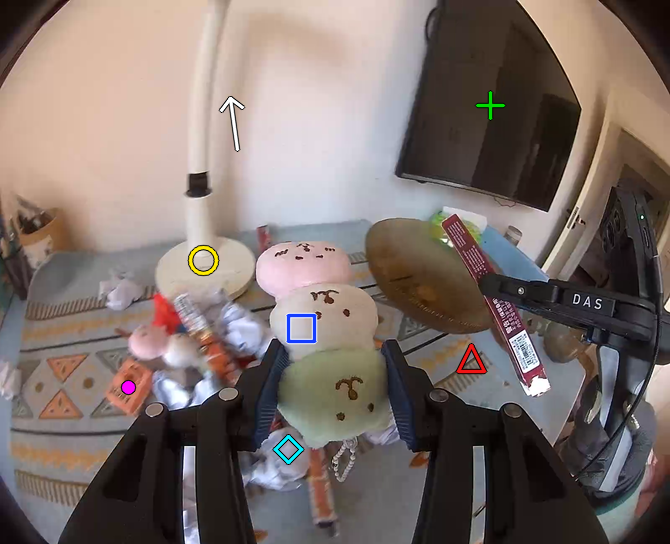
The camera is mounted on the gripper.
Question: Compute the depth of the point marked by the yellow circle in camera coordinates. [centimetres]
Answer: around 35.5 cm

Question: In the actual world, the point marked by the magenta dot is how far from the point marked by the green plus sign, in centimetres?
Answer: around 72.1 cm

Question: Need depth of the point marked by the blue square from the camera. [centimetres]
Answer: around 10.4 cm

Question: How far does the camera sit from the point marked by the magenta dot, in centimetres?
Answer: around 18.2 cm

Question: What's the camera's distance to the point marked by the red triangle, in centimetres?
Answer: around 32.7 cm

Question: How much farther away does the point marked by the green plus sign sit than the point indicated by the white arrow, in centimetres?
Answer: around 6.7 cm

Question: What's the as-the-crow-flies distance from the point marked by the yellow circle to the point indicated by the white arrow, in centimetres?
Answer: around 25.2 cm

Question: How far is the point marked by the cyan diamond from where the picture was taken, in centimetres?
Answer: around 15.8 cm

